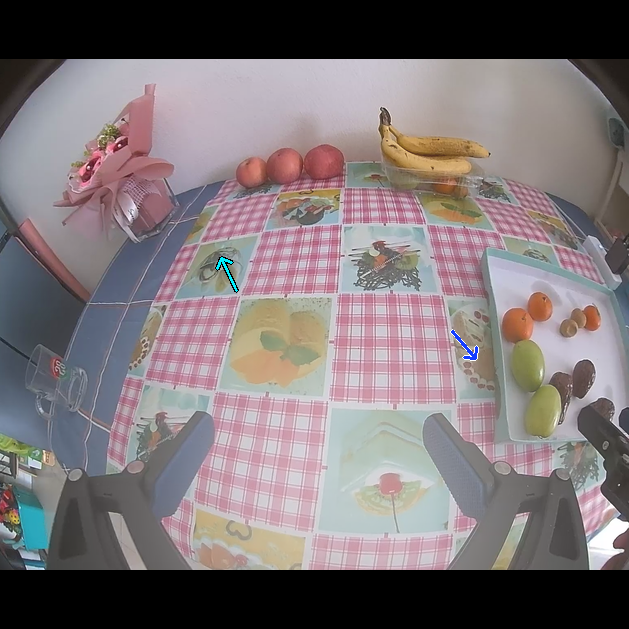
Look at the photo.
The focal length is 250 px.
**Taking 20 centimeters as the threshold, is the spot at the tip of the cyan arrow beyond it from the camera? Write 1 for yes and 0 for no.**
1

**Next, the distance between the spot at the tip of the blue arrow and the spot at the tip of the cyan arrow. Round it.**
37 centimeters

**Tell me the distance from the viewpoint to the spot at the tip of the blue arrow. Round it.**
22 centimeters

